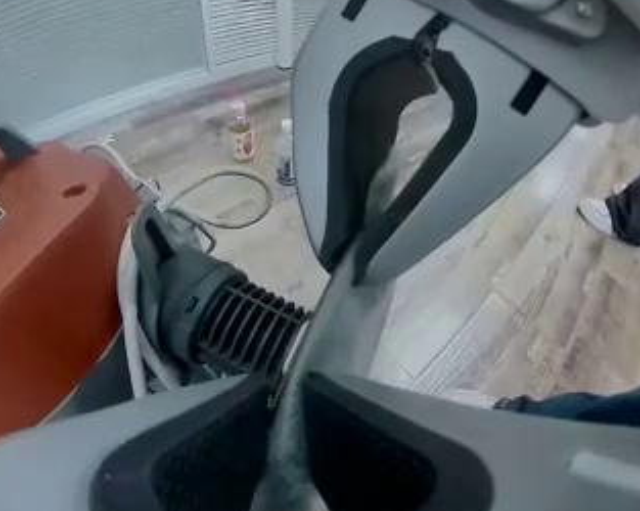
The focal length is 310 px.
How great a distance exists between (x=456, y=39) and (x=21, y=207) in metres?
0.20

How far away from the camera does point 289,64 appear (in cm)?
135.0

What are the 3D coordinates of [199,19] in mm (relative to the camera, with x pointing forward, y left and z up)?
(954, 462, 937)

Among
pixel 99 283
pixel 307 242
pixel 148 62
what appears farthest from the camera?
pixel 148 62

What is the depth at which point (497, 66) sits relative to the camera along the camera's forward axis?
0.08 metres

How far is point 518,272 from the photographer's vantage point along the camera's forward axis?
27.81 inches

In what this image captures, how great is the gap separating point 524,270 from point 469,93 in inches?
30.67

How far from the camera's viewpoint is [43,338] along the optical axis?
9.8 cm

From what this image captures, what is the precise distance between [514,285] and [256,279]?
593 millimetres

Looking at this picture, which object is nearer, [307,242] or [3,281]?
[3,281]

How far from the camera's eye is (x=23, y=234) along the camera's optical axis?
0.10 metres

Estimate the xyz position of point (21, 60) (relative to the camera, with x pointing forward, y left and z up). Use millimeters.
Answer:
(609, 968, 626)

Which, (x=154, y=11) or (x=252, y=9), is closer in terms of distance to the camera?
(x=154, y=11)

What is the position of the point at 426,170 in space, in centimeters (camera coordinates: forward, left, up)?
(10.4, -3.8, 2.9)

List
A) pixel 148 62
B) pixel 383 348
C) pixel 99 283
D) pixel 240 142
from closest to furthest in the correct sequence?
pixel 99 283 < pixel 383 348 < pixel 240 142 < pixel 148 62

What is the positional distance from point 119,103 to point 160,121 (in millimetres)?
239

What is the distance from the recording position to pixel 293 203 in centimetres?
76.9

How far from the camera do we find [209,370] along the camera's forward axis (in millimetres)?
148

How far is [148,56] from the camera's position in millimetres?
934

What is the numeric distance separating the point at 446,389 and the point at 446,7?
0.60 metres

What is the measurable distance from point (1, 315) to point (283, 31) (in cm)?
154.1

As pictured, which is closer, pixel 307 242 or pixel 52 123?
pixel 307 242

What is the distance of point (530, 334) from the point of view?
2.000 feet
